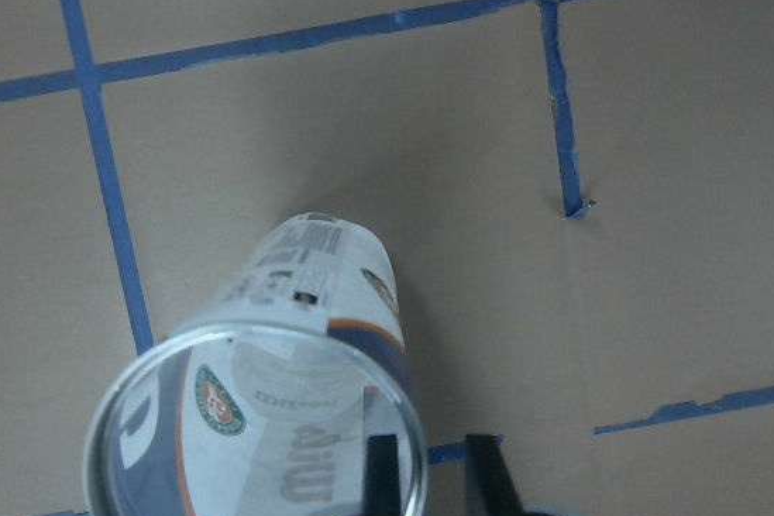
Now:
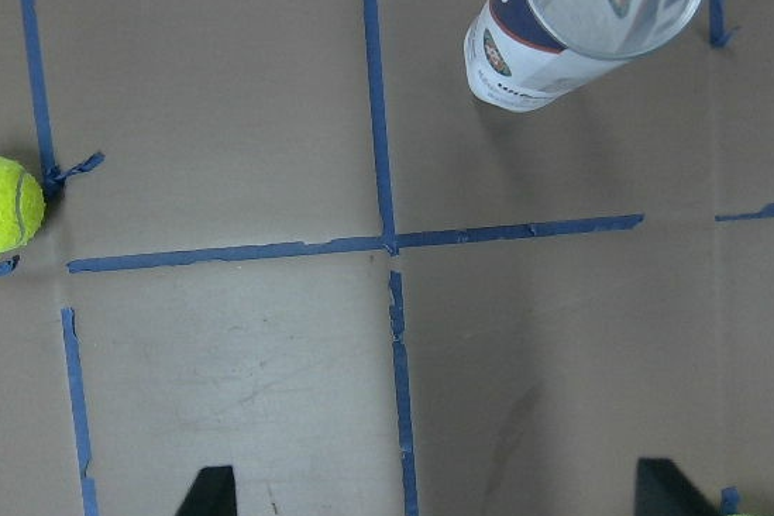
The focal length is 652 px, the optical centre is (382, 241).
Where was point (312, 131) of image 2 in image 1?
[63, 374]
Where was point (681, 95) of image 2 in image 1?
[534, 282]
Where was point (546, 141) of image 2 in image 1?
hidden
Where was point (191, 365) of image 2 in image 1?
out of view
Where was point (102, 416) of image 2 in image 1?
out of view
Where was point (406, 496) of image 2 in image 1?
out of view
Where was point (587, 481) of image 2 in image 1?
out of view
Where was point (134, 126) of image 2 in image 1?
out of view
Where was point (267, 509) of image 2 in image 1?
out of view
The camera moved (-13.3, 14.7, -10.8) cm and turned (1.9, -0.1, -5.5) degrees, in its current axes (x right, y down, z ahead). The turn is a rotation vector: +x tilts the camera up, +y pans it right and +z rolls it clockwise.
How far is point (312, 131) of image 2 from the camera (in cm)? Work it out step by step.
Match in image 1: (63, 374)
Lens distortion: small
With the camera's turn undone = (63, 374) rotated by (-1.9, 0.1, 5.5) degrees = (50, 365)
Shift in x = 50 - 312 = -262 px
Pixels from centre = 50 - 382 = -332 px
Depth = (focal length * move right - pixels from centre * move ahead) / shift = (652 * (-13.3) - (-332) * (-10.8)) / (-262) = (-8671.6 - 3585.6) / (-262) = -12257.2 / (-262) = 46.8 cm
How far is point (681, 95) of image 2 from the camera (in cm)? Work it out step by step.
Match in image 1: (534, 282)
Lens distortion: small
With the camera's turn undone = (534, 282) rotated by (-1.9, 0.1, 5.5) degrees = (530, 318)
Shift in y = 318 - 95 = 223 px
Pixels from centre = 318 - 241 = 77 px
Depth = (focal length * move down - pixels from centre * move ahead) / shift = (652 * 14.7 - 77 * (-10.8)) / 223 = (9584.4 - (-831.6)) / 223 = 10416 / 223 = 46.7 cm
